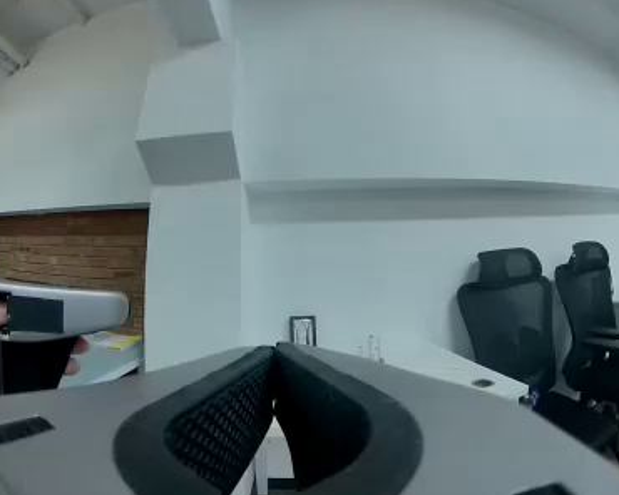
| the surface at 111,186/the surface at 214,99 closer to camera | surface at 214,99 |
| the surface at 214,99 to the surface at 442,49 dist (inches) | 53.7 |
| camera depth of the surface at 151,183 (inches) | 41.1 |
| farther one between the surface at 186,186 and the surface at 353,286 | surface at 353,286 |
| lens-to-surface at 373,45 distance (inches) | 45.5 |
